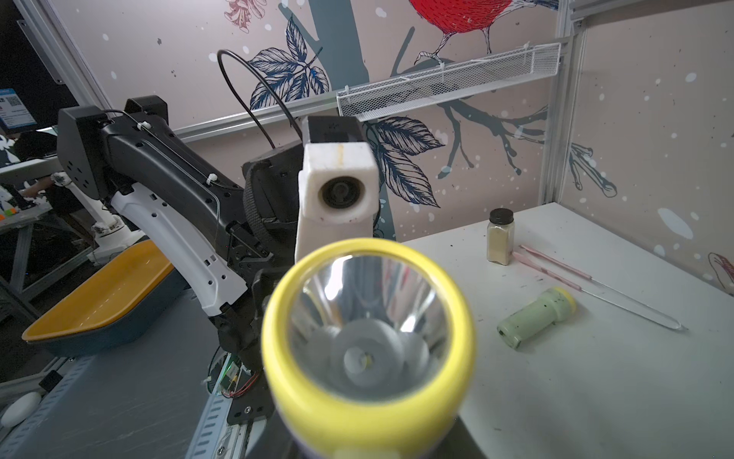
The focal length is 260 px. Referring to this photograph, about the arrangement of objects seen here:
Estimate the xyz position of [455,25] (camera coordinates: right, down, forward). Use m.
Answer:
(0.194, -0.404, 0.555)

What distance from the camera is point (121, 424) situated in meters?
0.428

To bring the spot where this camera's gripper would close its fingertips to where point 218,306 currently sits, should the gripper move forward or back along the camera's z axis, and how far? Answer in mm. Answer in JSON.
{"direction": "forward", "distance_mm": 267}

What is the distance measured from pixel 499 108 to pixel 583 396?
0.571m

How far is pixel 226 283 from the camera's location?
372 mm

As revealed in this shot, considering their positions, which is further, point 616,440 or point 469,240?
point 469,240

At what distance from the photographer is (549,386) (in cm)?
34.5

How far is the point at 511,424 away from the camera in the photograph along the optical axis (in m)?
0.321

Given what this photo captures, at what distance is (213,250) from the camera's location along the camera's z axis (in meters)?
0.370

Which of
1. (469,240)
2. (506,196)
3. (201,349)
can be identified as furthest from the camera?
(506,196)

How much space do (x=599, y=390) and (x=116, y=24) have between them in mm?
967

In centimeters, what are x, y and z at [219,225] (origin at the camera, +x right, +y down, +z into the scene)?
(-14.6, -0.2, 25.7)

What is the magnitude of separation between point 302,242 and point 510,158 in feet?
2.385

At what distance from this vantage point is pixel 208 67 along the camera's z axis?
21.06 inches

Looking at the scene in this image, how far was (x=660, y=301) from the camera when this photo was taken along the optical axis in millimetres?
408

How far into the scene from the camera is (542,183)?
0.730 meters

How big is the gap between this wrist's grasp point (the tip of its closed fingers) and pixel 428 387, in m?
0.052

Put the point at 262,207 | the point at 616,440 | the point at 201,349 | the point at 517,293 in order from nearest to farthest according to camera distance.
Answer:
the point at 262,207, the point at 616,440, the point at 517,293, the point at 201,349

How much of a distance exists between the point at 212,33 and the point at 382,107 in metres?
0.364

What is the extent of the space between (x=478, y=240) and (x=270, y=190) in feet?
1.838

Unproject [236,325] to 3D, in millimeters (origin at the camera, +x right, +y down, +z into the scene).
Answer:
(-189, 135, 377)

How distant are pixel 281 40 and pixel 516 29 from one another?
20.13 inches

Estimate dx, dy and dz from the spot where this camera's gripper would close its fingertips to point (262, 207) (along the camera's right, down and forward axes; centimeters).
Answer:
(-8.7, -6.6, 12.1)

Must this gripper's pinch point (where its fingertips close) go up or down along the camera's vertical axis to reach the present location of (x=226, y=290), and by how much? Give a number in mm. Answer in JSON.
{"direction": "down", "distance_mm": 34}

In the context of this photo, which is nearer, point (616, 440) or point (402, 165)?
point (616, 440)

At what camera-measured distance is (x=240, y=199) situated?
277 mm

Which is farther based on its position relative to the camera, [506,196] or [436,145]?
[506,196]
